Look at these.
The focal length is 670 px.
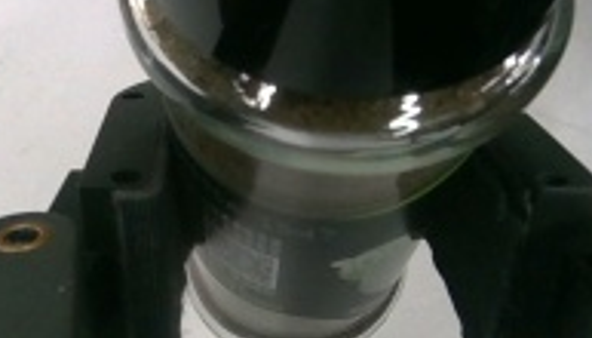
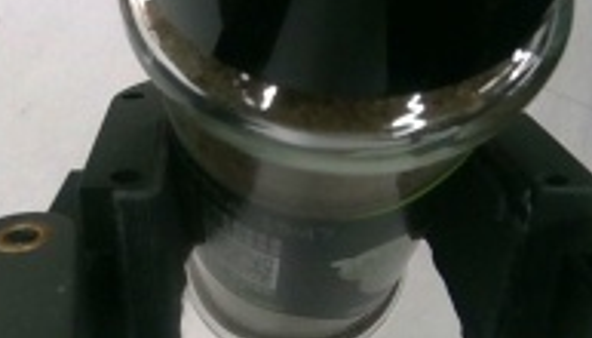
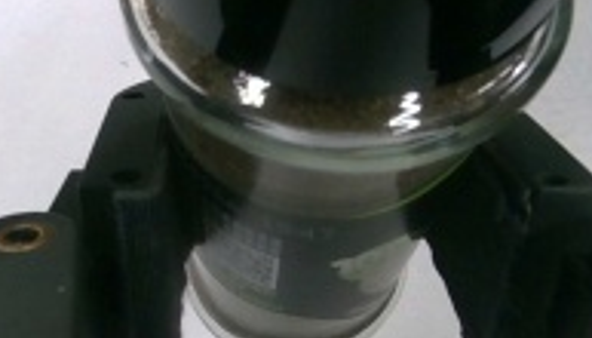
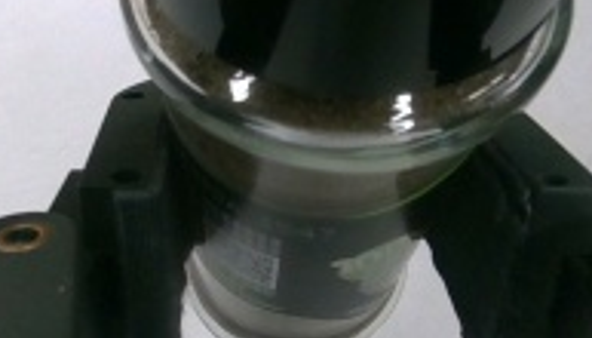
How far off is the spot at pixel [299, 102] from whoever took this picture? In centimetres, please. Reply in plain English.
I'd estimate 7.1 cm.

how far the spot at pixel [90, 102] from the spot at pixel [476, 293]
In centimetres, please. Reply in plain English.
It's about 18.3 cm.

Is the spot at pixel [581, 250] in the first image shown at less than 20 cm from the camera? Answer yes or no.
Yes.

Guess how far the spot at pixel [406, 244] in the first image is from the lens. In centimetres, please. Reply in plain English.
10.6 cm.

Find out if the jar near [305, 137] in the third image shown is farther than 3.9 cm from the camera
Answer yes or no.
Yes.

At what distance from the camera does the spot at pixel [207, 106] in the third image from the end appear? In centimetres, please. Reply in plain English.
Somewhere near 7.2 cm.

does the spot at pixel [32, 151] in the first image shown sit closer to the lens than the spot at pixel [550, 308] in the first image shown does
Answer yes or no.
No.

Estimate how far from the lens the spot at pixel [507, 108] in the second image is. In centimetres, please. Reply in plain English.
Approximately 7.5 cm.

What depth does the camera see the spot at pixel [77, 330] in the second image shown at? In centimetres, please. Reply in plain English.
It's roughly 6.3 cm from the lens.

